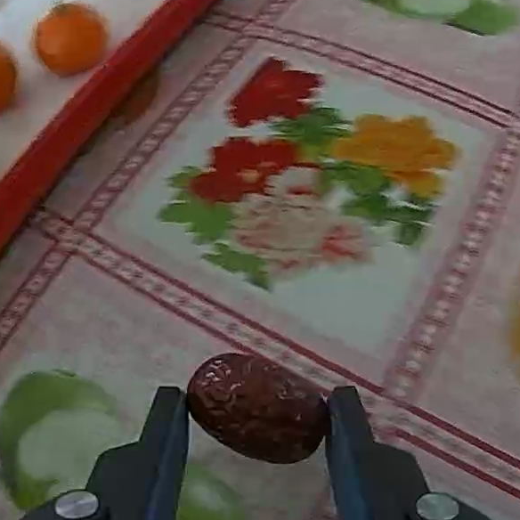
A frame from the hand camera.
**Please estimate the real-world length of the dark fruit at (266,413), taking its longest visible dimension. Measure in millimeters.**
31 millimeters

